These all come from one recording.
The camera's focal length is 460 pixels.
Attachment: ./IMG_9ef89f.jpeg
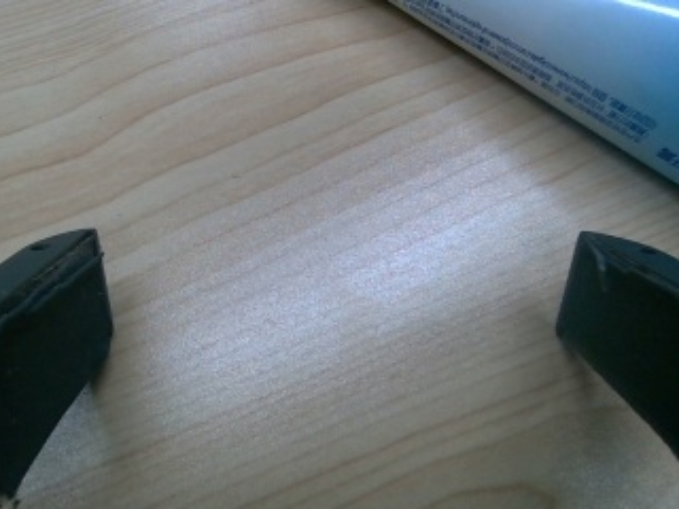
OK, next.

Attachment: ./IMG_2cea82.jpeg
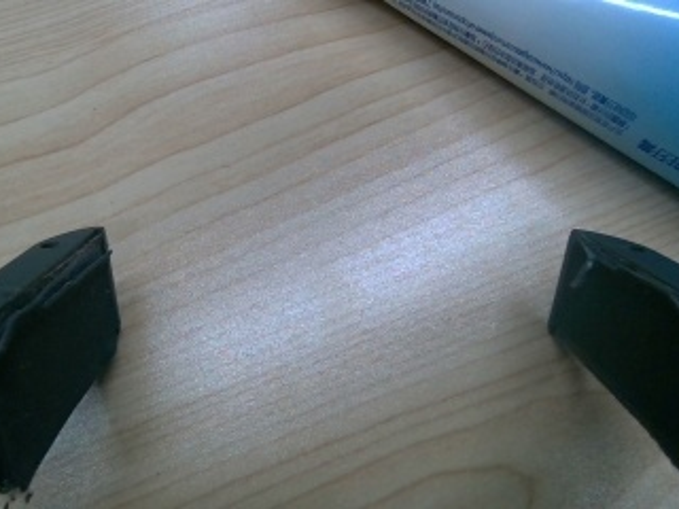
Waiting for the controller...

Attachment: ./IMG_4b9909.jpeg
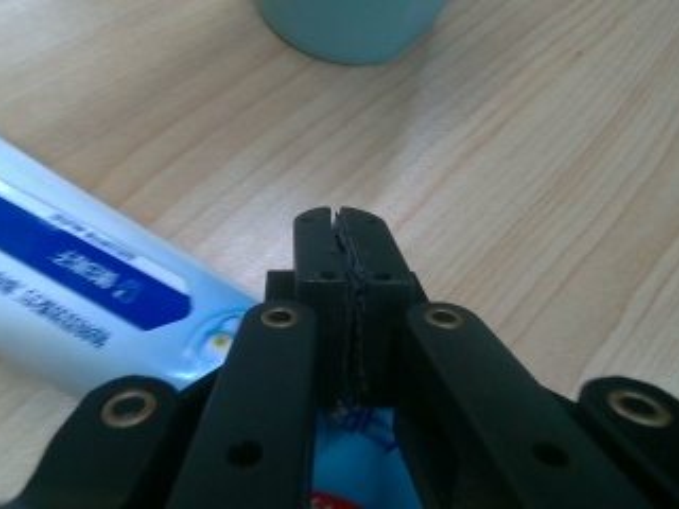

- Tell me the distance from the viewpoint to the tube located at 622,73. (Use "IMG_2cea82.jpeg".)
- It's roughly 10.7 cm from the lens.
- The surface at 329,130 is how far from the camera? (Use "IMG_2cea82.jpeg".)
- Roughly 12.2 cm.
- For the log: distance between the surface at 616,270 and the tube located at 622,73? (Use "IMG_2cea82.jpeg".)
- ~5.5 cm
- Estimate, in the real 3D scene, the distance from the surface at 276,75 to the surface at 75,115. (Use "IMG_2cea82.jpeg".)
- They're about 5.5 cm apart.
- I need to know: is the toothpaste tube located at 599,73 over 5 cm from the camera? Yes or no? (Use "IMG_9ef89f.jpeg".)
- yes
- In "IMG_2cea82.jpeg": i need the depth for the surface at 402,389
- 9.9 cm.
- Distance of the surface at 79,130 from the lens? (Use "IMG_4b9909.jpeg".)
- 14.0 cm from the camera.
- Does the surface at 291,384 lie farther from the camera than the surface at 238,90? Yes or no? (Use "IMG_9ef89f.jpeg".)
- no
